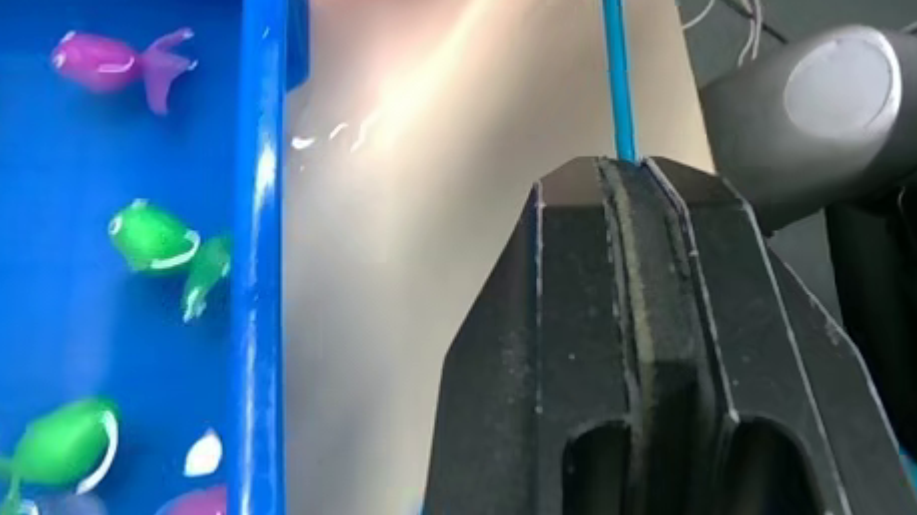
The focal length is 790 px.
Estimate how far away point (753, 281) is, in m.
0.066
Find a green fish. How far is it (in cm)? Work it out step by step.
Position in the image: (159, 245)
Endpoints: (129, 204), (213, 285)
Span in the image = sqrt((213 - 129)^2 + (285 - 204)^2) = 117 px
Physical span ≈ 3.2 cm
Distance = focal length * physical span / span in the image = 790 * 3.2 / 117 = 21.6 cm
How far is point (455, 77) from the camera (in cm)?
31.0
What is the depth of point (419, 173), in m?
0.285
